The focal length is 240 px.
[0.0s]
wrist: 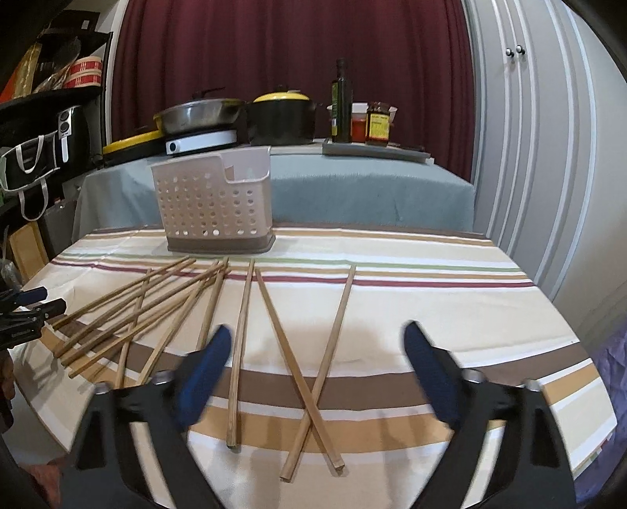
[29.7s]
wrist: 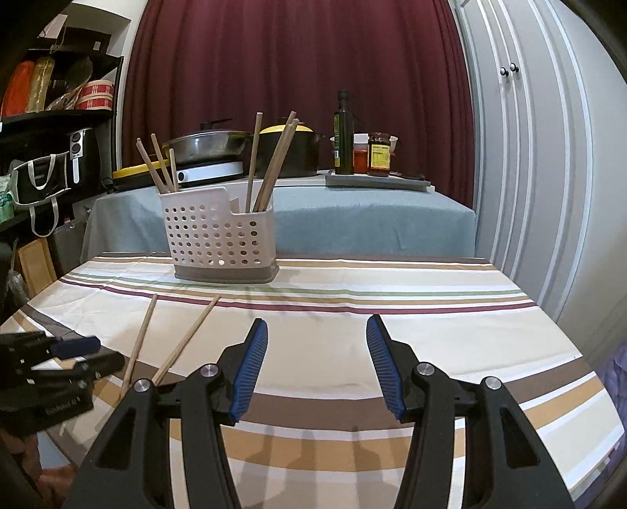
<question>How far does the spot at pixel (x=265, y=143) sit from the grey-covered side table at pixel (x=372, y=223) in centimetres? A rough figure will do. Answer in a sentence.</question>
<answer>I'd say 41 cm.</answer>
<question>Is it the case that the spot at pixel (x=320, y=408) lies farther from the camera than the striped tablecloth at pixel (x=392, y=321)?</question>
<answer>no</answer>
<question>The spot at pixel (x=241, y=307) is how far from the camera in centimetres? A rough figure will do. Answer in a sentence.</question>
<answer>The depth is 29 cm.</answer>
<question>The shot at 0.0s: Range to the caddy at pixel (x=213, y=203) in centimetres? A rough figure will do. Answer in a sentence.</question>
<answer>The caddy at pixel (x=213, y=203) sits about 31 cm away.</answer>
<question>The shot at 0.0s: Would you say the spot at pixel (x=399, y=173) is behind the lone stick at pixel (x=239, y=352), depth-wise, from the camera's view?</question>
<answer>yes</answer>
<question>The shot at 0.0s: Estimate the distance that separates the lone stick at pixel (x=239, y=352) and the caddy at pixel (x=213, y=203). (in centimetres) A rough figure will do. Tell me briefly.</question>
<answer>~21 cm</answer>
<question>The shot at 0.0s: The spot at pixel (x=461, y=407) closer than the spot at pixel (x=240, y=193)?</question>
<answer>yes</answer>
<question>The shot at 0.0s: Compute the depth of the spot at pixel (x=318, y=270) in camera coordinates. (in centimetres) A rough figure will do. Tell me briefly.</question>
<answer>Close to 30 cm.</answer>
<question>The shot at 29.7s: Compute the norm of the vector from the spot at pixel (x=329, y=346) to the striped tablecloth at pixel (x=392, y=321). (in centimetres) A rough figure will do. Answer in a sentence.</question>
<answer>My estimate is 8 cm.</answer>
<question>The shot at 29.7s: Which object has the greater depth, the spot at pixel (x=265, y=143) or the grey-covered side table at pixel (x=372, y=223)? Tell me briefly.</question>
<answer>Probably the spot at pixel (x=265, y=143).</answer>
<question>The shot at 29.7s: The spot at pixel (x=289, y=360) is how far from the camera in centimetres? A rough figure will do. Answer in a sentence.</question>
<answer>It's 21 cm away.</answer>
